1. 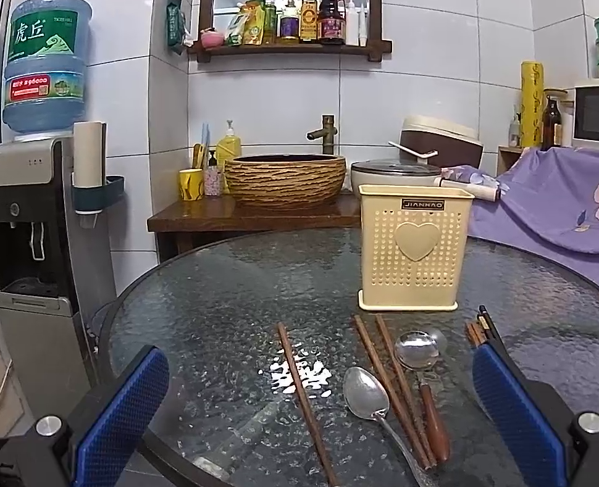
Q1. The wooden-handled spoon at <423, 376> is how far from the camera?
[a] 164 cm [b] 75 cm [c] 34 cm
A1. c

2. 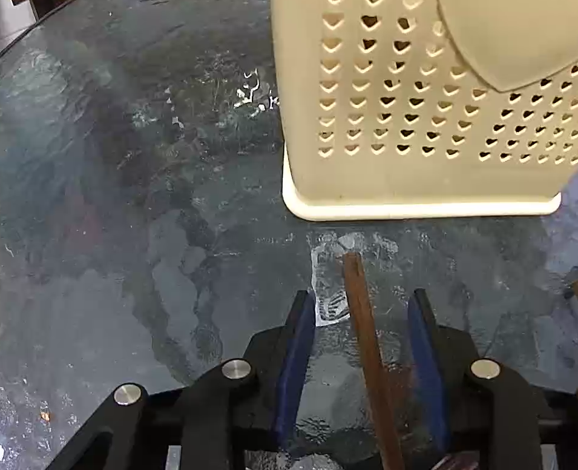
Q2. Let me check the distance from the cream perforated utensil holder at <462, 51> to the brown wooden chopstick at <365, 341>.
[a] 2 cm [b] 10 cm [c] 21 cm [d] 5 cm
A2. b

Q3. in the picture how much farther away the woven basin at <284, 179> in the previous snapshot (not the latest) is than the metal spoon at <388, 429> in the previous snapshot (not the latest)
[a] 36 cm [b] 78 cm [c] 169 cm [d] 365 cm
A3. b

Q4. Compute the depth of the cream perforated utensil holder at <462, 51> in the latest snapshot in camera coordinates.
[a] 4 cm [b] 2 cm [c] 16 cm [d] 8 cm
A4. d

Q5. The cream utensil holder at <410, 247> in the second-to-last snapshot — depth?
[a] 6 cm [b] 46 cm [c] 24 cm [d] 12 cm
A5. b

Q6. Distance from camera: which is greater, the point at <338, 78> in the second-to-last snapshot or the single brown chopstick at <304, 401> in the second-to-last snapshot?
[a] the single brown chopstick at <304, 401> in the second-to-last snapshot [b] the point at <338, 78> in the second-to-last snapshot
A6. b

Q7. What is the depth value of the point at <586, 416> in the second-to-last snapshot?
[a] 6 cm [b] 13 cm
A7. a

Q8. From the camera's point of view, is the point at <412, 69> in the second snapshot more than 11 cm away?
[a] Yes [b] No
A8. b

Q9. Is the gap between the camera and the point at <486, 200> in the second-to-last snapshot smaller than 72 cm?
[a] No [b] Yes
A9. a

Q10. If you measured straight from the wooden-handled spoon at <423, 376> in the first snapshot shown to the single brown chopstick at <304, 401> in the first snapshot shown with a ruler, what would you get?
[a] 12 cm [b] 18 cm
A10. a

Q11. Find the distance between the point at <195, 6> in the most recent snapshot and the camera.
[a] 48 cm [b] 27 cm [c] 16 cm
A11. b

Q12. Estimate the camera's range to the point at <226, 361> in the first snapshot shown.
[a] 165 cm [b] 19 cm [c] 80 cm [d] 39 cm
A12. d

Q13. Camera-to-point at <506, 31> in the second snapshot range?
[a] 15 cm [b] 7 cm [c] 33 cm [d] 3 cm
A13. b

